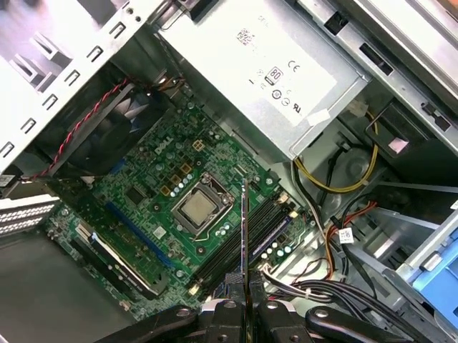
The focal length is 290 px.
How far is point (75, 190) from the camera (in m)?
0.31
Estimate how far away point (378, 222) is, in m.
0.32
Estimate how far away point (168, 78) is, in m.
0.30
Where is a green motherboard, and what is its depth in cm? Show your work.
Location: (162, 214)
Edge pixels: (84, 266), (261, 167)
Size in the image = sqrt((261 - 84)**2 + (266 - 167)**2) = 203 px
Real size ~ 25.0 cm
Depth = focal length * real size / size in the image = 290 * 25.0 / 203 = 35.7 cm
